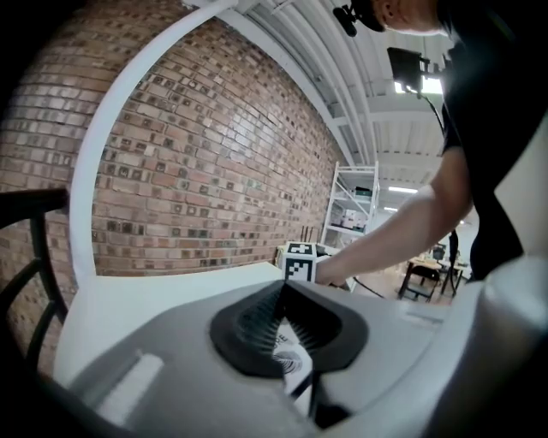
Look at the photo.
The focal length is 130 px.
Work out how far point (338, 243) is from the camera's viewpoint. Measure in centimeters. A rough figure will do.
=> 255
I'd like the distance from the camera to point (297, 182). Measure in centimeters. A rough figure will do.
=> 121
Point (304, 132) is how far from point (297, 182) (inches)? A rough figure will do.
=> 21
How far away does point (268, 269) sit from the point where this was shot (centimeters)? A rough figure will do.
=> 64
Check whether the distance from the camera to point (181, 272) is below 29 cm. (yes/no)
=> no
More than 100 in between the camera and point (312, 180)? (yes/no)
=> no
